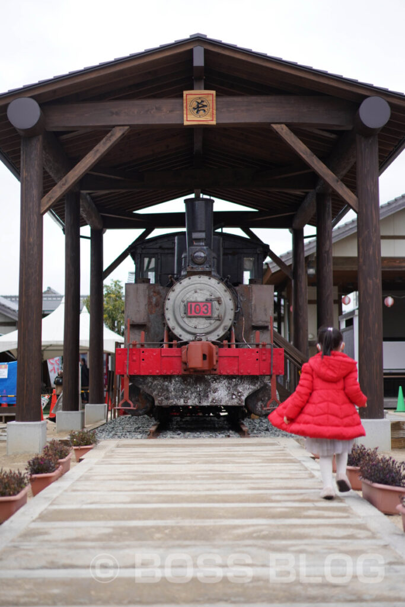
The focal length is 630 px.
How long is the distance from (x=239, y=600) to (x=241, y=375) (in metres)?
6.33

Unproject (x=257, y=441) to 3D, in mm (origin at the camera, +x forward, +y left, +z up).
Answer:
(8023, -700, -1750)

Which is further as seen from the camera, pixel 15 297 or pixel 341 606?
pixel 15 297

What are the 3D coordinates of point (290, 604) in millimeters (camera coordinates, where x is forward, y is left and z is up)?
(2662, -372, -1270)

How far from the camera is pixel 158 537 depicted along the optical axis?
3.60 meters

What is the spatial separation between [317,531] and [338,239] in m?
11.6

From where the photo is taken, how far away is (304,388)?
465 cm

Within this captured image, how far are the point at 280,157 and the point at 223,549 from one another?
8.85 m

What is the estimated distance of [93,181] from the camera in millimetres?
11266

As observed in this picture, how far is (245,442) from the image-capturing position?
7934 mm

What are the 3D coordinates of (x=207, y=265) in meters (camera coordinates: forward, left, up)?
(9.73, -0.07, 0.58)

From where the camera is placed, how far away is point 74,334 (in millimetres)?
10883

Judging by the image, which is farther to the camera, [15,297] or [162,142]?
[15,297]

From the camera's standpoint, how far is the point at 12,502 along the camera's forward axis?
4074 millimetres

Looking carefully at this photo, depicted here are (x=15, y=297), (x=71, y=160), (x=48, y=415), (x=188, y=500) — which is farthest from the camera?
(x=15, y=297)

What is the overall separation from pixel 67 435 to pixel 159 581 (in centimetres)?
762

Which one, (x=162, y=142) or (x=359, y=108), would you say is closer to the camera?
(x=359, y=108)

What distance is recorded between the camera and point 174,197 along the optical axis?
13773 mm

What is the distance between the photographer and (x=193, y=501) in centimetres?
455

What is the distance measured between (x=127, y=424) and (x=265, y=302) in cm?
347

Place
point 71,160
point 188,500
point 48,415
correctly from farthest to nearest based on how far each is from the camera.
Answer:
point 48,415 → point 71,160 → point 188,500

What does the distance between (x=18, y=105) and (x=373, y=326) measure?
17.6 ft

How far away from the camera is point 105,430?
10047 millimetres
